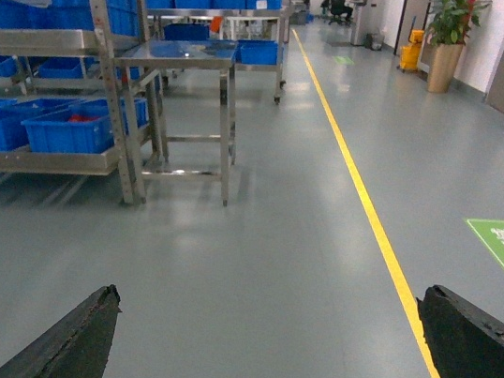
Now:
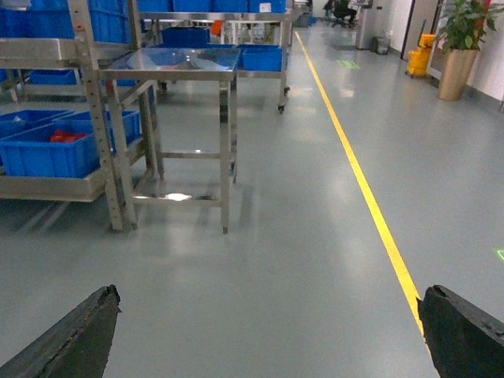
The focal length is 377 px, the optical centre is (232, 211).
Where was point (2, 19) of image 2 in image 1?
[26, 14]
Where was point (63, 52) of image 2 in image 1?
[85, 41]
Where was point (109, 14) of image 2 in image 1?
[120, 10]
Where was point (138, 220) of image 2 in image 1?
[146, 195]
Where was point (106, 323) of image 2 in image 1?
on the gripper
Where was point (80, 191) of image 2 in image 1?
[96, 166]
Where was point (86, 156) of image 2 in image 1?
[102, 134]
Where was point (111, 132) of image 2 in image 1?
[123, 115]
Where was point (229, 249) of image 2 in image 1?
[229, 219]
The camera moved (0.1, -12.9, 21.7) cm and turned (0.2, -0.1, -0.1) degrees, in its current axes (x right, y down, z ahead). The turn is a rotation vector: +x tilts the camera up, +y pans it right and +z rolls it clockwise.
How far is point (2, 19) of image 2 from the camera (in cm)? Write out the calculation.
Match in image 1: (26, 14)
Lens distortion: small
Without the rotation = (26, 14) rotated by (-0.2, 0.1, 0.1) degrees = (28, 16)
Parallax in x = 28 - 2 = 26 px
Pixels from centre = 28 - 232 = -204 px
Depth = (focal length × move right - pixels from centre × move ahead) / parallax = (377 × 0.1 - (-204) × 21.7) / 26 = (37.7 - (-4426.8)) / 26 = 4464.5 / 26 = 171.7 cm
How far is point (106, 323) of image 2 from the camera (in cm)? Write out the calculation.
Match in image 1: it moves with the camera, so can't triangulate
Depth ≈ 9.1 cm
